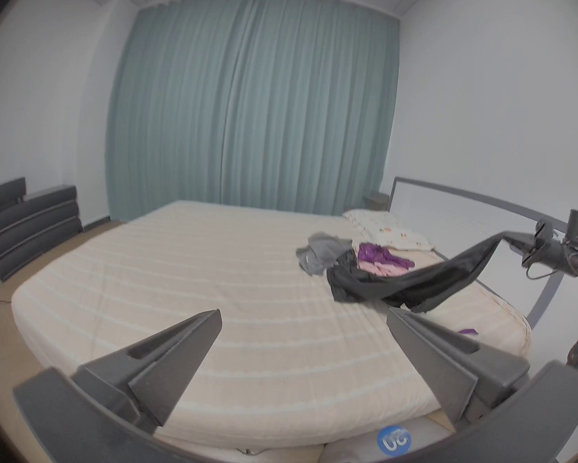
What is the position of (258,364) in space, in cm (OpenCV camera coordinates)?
(-7.1, 28.7, 34.0)

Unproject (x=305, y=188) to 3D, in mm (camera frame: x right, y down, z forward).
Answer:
(161, -439, 1807)

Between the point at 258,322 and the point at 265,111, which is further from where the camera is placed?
the point at 265,111

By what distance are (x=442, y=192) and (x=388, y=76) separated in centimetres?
146.6

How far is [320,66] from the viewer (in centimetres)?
136.3

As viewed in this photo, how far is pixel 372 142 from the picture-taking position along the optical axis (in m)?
1.664

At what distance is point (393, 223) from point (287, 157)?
3.749 feet

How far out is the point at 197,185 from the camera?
176.2 centimetres

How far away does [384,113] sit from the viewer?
1.523 m

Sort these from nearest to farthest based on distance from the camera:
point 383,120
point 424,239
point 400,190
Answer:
1. point 424,239
2. point 400,190
3. point 383,120

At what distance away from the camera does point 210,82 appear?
4.570ft

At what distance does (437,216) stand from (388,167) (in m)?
0.886

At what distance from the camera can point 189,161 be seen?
5.478ft

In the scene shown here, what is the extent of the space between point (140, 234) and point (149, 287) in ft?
1.593

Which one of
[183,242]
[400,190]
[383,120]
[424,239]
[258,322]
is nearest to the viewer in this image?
[258,322]

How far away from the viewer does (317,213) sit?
6.255ft

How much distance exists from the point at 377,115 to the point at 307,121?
2.480 feet

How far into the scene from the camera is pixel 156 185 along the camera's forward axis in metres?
1.739

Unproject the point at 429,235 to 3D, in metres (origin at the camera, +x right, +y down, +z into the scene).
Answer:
(0.955, 0.035, 1.026)

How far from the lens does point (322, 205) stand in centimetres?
187.8

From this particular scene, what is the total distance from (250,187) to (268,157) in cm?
35.2

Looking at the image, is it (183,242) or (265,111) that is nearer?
(183,242)
